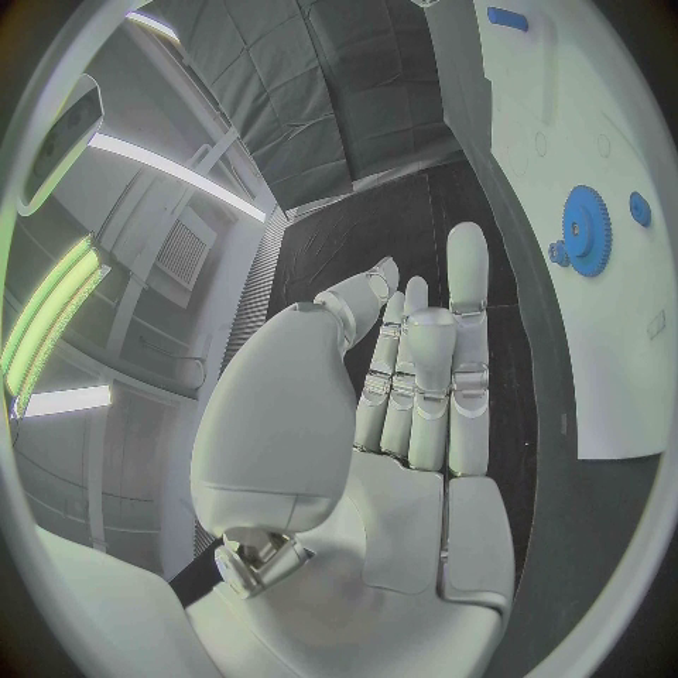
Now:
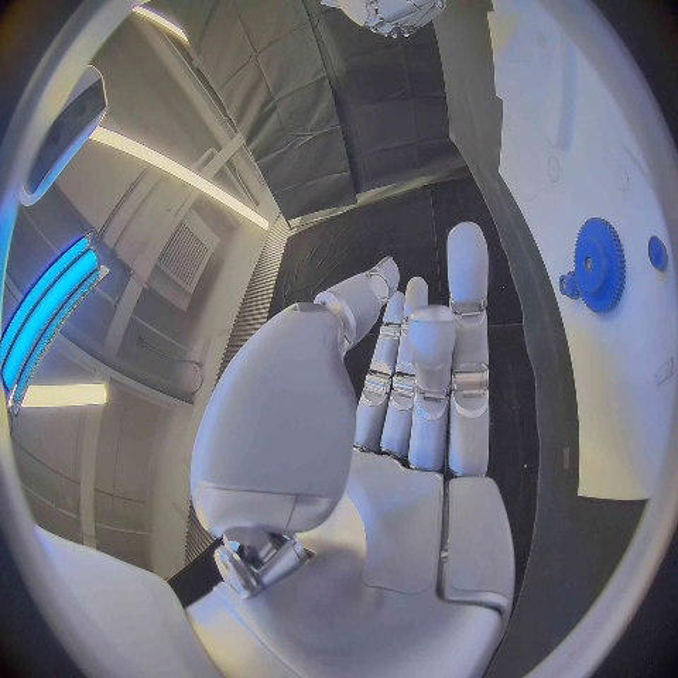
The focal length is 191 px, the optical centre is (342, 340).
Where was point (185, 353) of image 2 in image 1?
[187, 350]
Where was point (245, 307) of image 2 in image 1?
[245, 300]
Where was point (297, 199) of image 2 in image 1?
[293, 190]
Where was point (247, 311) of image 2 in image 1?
[247, 304]
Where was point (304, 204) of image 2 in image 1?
[300, 194]
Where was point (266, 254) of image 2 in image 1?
[264, 247]
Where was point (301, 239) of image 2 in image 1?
[299, 229]
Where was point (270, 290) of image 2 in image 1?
[269, 282]
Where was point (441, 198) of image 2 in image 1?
[437, 182]
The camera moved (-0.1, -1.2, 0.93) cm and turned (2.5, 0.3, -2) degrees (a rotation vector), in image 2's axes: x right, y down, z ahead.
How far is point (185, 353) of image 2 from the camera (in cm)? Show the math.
Same point in image 1: (187, 350)
Lens distortion: too large to triangulate
Estimated depth ≈ 151.8 cm
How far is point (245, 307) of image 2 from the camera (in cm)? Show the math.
Same point in image 1: (245, 300)
Lens distortion: too large to triangulate
Estimated depth ≈ 141.8 cm
